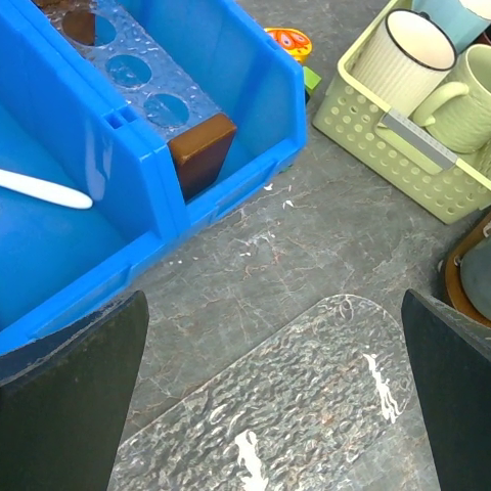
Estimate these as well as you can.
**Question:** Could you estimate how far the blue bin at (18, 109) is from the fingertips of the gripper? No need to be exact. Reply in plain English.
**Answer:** The straight-line distance between the gripper tips and the blue bin at (18, 109) is 0.31 metres.

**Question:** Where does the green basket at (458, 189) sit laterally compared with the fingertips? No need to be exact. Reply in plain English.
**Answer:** The left/right gap between the gripper fingers and the green basket at (458, 189) measures 0.18 metres to the right.

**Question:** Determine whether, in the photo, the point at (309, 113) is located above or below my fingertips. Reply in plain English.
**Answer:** In the photo, the point at (309, 113) is above the fingertips.

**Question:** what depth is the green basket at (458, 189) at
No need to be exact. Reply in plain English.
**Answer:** The green basket at (458, 189) is at a depth of 0.44 metres.

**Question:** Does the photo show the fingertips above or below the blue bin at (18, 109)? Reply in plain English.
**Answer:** In the photo, the fingertips are below the blue bin at (18, 109).

